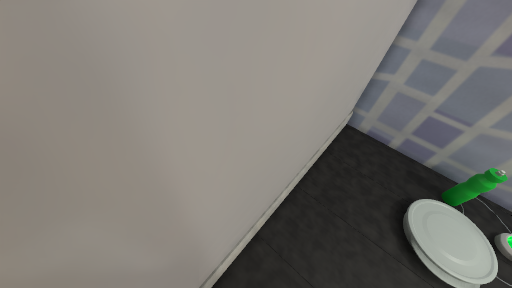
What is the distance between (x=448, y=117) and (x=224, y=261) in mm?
1126

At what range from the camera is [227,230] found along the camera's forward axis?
43.6 centimetres

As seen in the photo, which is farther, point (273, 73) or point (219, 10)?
point (273, 73)

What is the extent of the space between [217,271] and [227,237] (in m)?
0.19

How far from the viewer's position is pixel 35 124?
0.270 feet

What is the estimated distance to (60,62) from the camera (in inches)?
3.06

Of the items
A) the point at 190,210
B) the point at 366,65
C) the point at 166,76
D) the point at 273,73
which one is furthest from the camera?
the point at 366,65

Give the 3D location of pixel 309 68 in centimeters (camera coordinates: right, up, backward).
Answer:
(7.9, 11.2, -28.3)

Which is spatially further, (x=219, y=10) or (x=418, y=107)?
(x=418, y=107)

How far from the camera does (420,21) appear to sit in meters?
0.77

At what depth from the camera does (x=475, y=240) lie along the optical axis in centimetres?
74.3

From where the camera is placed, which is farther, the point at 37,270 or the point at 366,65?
the point at 366,65

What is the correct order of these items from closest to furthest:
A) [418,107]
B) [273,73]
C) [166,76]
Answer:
[166,76]
[273,73]
[418,107]

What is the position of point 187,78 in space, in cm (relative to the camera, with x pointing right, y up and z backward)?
(-4.6, 4.4, -12.9)

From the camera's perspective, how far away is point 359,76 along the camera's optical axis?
677 mm

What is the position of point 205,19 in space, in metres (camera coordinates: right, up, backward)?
(-0.030, 0.075, -0.116)

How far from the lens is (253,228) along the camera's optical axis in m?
0.66

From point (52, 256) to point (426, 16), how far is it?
1168 mm

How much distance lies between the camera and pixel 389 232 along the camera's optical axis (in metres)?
0.79

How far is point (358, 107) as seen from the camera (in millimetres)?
1121

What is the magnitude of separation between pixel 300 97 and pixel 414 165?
1.09m

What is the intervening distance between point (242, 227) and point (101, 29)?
1.805ft

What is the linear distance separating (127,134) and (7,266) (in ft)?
0.31
